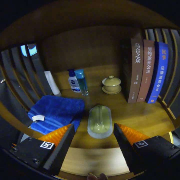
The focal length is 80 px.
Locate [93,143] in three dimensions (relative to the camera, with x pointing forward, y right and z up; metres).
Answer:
(0.182, 0.008, -0.169)

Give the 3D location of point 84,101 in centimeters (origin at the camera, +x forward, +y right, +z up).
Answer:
(35.0, -2.2, -5.5)

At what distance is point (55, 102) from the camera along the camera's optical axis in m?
0.27

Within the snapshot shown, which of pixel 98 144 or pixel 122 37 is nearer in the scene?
pixel 98 144

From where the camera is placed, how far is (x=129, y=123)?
213 mm

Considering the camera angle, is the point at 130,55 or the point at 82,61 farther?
the point at 82,61

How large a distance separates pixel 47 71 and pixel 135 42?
0.36 meters

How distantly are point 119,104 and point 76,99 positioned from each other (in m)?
0.16

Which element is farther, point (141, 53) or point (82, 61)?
point (82, 61)

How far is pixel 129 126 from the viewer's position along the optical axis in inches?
8.10

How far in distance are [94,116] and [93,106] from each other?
9.6 cm

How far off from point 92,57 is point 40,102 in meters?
0.31

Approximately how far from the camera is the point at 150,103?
256 millimetres

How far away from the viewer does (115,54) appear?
33.0cm

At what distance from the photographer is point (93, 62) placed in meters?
0.36

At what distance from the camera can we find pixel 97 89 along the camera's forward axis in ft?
1.34

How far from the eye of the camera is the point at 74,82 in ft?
1.24
